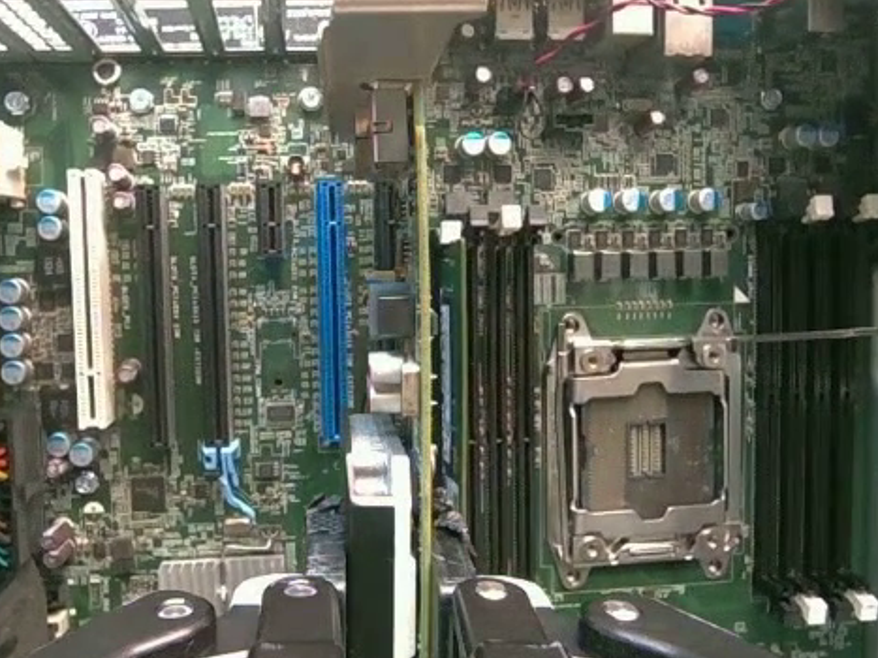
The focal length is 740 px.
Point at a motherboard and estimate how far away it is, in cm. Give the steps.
Location: (645, 211)
Opposite edges: (4, 333), (858, 349)
Size in pixels = √((858 − 4)² + (349 − 333)²) = 854 px
Physical size ≈ 30.9 cm
Depth = focal length × physical size / size in pixels = 740 × 30.9 / 854 = 26.8 cm
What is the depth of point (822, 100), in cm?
27.5
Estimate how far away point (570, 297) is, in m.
0.270
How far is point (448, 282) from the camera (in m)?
0.248
